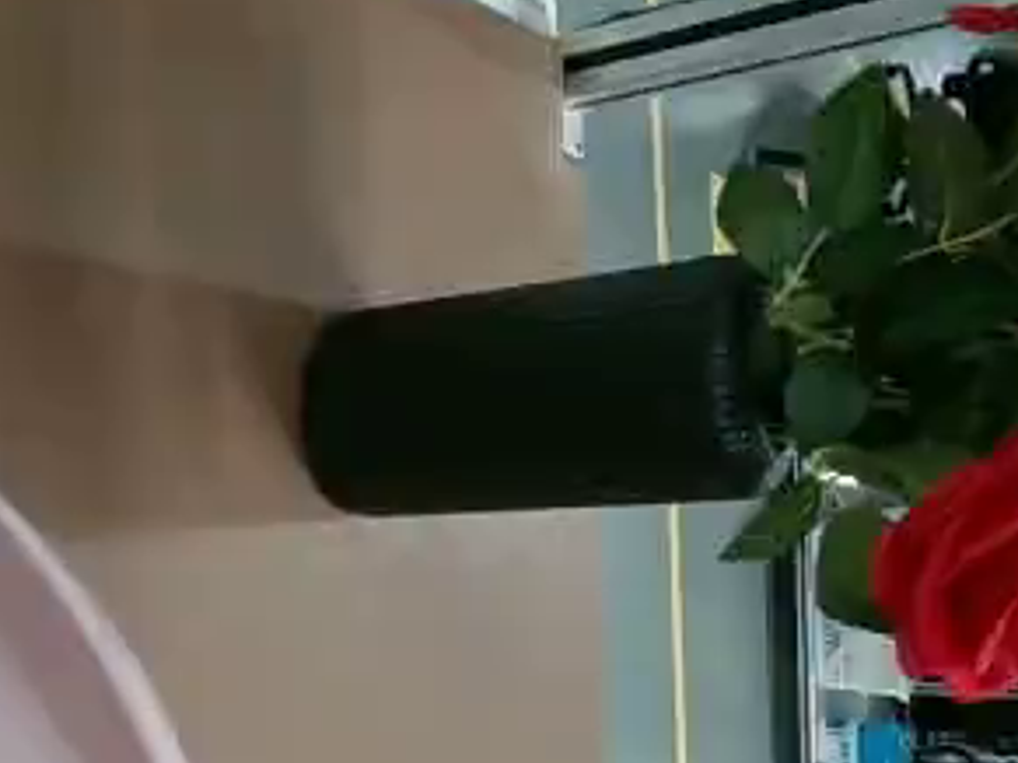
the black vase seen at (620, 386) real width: 8.8 cm
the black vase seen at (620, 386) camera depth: 50.9 cm
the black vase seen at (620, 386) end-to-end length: 19.6 cm
